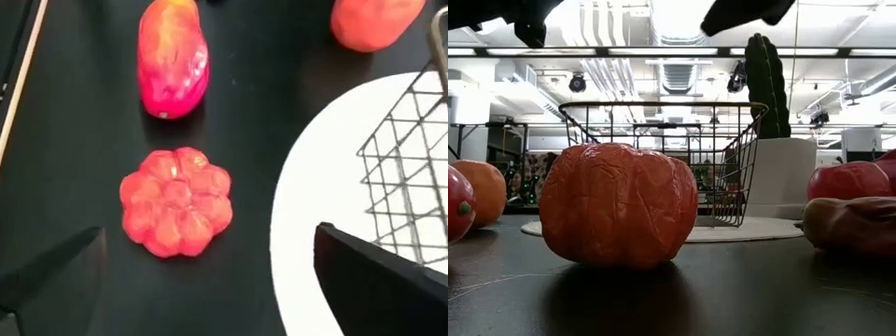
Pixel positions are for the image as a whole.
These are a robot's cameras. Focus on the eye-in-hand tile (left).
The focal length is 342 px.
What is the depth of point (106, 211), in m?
0.261
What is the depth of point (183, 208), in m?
0.217
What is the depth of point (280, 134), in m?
0.294
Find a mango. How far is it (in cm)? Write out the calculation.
Pixel: (172, 56)
Edges: (138, 59), (208, 59)
Size in pixels = 208 - 138 = 70 px
Real size ≈ 5.4 cm
Depth = focal length * real size / size in pixels = 342 * 5.4 / 70 = 26.4 cm
